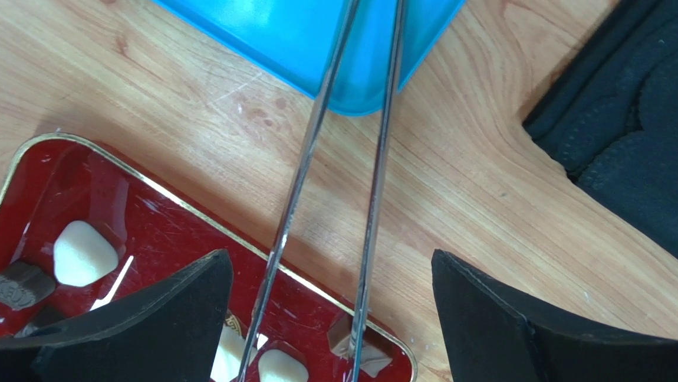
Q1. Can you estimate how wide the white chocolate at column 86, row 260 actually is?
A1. I'd put it at 3.3 centimeters.

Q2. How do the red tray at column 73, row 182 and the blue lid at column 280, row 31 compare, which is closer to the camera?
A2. Pretty sure it's the blue lid.

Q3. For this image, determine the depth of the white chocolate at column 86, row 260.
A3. Roughly 20.1 centimeters.

